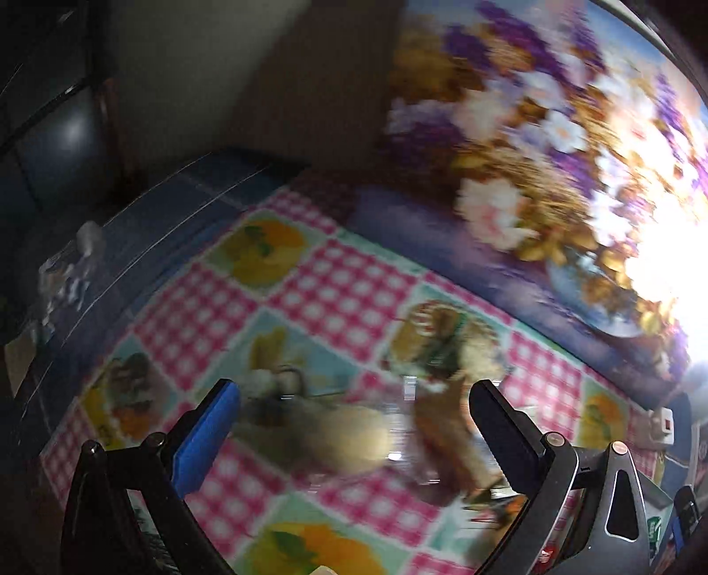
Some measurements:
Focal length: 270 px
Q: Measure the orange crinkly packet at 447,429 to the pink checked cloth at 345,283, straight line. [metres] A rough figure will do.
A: 0.18
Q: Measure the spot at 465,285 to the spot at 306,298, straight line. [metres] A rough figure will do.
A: 0.18
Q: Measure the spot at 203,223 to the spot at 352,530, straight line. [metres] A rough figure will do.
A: 0.42
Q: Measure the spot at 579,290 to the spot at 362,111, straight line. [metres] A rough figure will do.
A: 0.38
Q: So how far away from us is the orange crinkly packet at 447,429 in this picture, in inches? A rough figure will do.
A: 7
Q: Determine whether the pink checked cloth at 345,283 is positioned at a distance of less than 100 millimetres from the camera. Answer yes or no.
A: No
